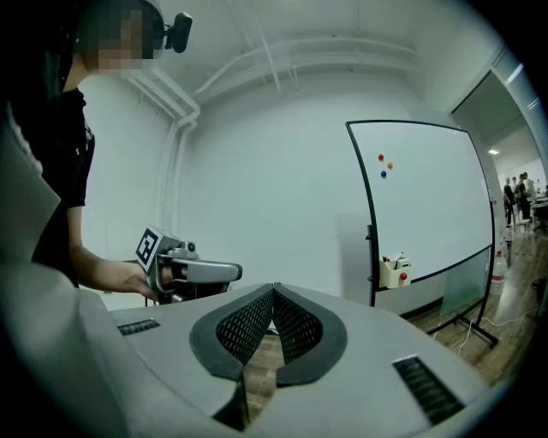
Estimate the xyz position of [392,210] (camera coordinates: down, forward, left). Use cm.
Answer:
(-3.6, 47.0, -53.6)

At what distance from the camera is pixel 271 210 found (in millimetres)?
1271

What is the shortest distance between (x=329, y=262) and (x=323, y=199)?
1.897 feet

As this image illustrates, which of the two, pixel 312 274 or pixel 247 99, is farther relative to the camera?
pixel 247 99

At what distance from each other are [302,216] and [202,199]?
4.039 feet

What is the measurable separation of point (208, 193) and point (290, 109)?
1.463m

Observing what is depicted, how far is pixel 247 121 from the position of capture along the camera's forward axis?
1449mm

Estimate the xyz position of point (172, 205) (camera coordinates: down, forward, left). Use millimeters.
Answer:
(-141, 1262, 1172)

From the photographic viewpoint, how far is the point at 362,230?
1043mm

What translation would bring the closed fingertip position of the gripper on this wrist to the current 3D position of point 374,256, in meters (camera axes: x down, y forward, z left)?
(0.115, 0.369, -0.446)

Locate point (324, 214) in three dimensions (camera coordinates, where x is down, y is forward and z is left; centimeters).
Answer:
(-3.4, 114.3, -45.2)

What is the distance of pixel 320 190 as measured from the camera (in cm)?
116.7

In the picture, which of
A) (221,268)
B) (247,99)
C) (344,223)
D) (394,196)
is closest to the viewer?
(221,268)

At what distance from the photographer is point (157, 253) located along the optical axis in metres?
0.163

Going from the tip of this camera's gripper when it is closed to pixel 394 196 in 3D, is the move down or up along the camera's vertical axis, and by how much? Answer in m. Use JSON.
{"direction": "up", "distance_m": 0.153}

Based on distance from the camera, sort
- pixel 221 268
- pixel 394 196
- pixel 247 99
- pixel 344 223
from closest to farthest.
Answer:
pixel 221 268, pixel 394 196, pixel 344 223, pixel 247 99

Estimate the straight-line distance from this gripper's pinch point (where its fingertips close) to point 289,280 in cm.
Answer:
120.5

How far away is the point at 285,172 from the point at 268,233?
2.082 ft

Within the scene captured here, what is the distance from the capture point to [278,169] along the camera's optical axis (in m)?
1.288

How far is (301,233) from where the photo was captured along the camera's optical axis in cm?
118.0

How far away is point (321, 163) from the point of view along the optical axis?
118.2cm

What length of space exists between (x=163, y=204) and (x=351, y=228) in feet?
6.285

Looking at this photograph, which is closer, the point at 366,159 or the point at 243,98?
the point at 366,159

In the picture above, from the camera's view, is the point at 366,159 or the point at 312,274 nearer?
the point at 366,159

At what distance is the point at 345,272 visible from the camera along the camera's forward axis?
1.052m

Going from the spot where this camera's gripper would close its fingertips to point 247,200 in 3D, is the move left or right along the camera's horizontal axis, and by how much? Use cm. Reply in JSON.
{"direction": "left", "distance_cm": 28.5}

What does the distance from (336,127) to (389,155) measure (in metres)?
0.971
